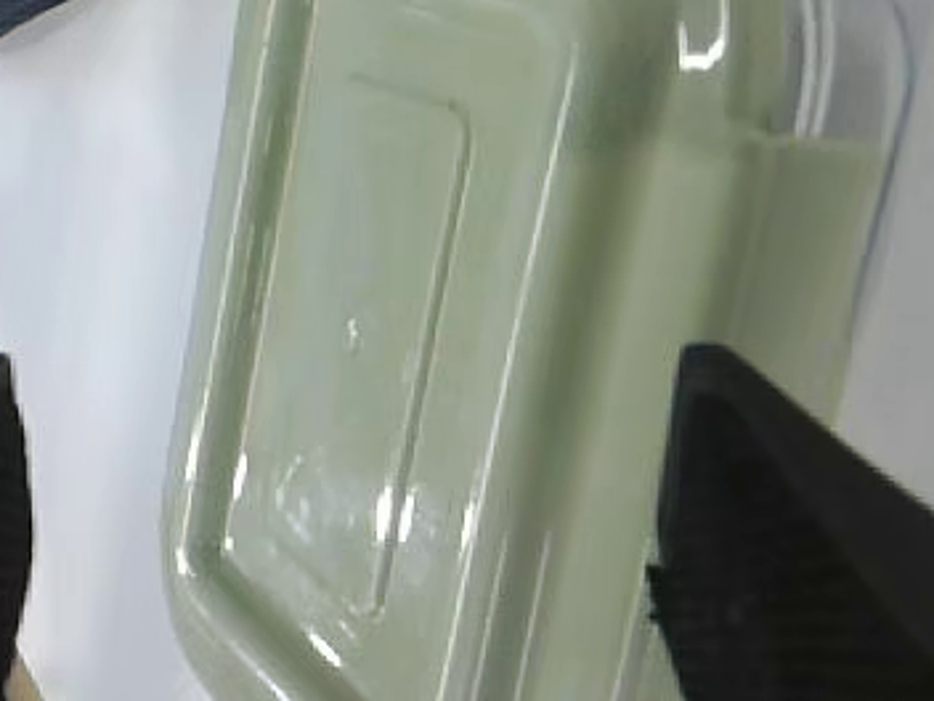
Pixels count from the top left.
What is the remaining forward travel for the fingers to reach the lunch box @ (x=476, y=296)? Use centimeters.
Around 4.2 cm
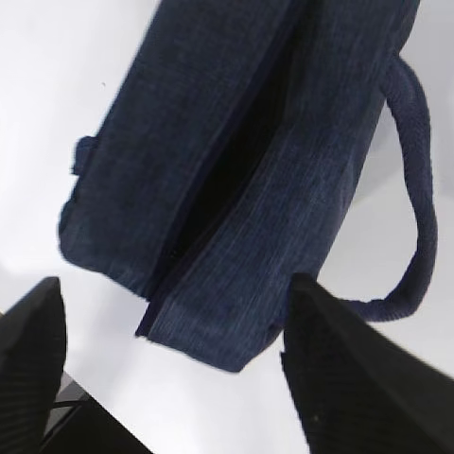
What is the remaining forward travel for the fingers to reach the lunch bag @ (x=250, y=150)? Use centimeters.
Around 9.1 cm
